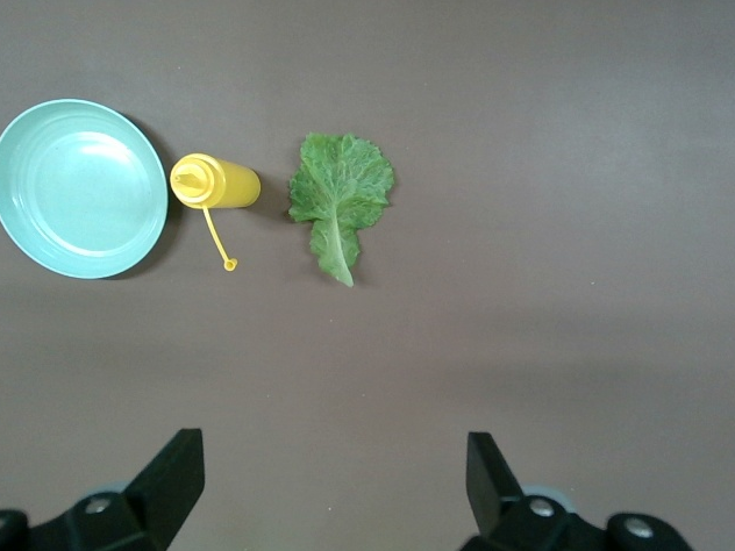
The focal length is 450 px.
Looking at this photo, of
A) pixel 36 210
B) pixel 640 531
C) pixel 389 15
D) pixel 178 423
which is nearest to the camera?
pixel 640 531

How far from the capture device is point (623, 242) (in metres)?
0.54

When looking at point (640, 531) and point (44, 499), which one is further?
point (44, 499)

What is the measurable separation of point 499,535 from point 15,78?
657mm

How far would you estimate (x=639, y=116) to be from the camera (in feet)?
1.67

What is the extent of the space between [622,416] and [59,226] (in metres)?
0.74

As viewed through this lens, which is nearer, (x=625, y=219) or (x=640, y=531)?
(x=640, y=531)

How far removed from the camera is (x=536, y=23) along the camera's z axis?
0.49 metres

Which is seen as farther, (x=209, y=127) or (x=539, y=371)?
(x=539, y=371)

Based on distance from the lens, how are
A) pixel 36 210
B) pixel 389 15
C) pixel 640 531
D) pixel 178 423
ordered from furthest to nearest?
1. pixel 178 423
2. pixel 36 210
3. pixel 389 15
4. pixel 640 531

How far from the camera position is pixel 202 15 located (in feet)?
1.63

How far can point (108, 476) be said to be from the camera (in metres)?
0.59

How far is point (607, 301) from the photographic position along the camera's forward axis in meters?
0.55

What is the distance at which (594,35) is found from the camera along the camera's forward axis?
49.5 centimetres

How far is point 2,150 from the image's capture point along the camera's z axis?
1.642 feet

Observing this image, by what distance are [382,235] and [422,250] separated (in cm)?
5.2

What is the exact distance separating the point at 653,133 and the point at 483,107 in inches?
7.84

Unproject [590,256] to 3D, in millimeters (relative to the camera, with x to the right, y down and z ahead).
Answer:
(268, -23, 538)

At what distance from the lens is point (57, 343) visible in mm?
563

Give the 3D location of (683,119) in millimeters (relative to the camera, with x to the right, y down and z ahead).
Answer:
(361, -179, 510)

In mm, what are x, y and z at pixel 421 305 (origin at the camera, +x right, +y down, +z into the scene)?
(66, 36, 550)

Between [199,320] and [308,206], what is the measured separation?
0.20 meters

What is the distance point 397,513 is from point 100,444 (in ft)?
1.32
